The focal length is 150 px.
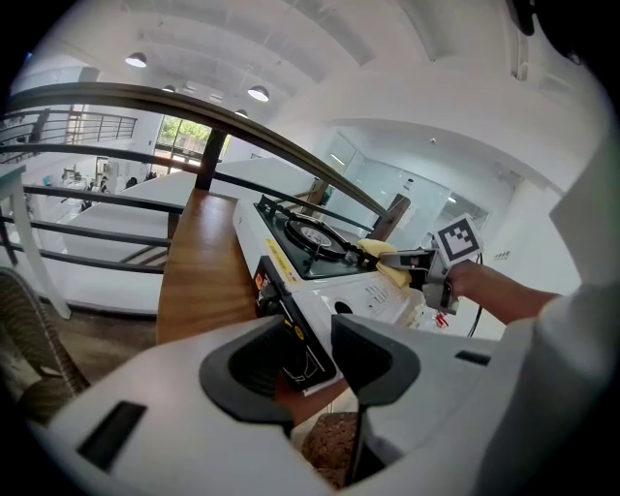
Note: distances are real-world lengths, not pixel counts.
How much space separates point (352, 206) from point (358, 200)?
2.942 meters

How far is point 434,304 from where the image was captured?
0.195 meters

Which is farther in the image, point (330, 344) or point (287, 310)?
point (287, 310)

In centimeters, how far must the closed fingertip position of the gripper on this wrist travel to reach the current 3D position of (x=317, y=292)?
3.5

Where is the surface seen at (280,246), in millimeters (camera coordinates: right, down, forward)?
(-36, 2, 190)

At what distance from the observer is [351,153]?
3.644 metres

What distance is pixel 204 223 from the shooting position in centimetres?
29.0

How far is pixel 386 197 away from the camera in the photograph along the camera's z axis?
339.6 centimetres

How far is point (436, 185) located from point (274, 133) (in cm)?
380.9

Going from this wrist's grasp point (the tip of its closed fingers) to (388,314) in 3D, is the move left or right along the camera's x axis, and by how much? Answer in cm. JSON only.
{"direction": "right", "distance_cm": 9.7}

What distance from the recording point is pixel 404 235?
3017mm

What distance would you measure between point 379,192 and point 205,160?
4.008 m

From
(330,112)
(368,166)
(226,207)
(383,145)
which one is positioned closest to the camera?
(226,207)

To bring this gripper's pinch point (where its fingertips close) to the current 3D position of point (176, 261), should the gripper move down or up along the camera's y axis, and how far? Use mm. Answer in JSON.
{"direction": "up", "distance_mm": 30}

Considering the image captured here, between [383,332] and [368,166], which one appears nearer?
[383,332]

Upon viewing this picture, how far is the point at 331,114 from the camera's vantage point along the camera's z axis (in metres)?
2.442

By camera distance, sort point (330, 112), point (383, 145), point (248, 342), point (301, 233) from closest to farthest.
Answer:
point (248, 342), point (301, 233), point (330, 112), point (383, 145)

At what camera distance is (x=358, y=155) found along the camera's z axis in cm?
375.0

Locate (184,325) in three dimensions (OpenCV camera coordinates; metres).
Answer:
(-0.132, 0.087, 0.117)

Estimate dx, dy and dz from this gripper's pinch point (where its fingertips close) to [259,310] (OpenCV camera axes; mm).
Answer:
(-65, 24, 50)

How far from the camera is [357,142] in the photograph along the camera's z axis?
3330mm

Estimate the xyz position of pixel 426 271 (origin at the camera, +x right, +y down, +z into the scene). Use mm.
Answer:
(212, 47, 216)

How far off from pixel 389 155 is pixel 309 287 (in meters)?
4.502

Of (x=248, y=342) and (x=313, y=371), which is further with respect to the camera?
(x=313, y=371)

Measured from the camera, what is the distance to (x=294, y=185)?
246.9cm

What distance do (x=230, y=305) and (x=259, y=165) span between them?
2.255m

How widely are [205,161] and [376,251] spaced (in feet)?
2.074
